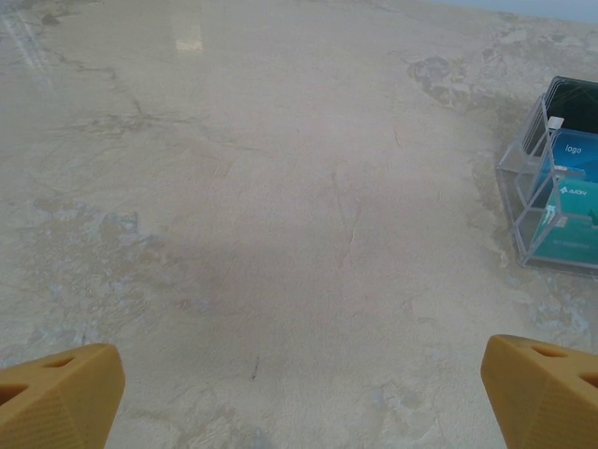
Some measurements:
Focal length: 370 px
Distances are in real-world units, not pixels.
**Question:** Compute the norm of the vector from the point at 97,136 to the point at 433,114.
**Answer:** Around 29.6 cm

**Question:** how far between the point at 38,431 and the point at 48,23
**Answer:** Around 41.5 cm

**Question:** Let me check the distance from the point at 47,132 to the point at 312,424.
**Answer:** Around 28.7 cm

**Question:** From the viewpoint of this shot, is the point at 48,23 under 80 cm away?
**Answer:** Yes

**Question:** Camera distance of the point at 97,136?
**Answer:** Around 28.8 cm

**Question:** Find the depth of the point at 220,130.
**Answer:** Around 30.4 cm

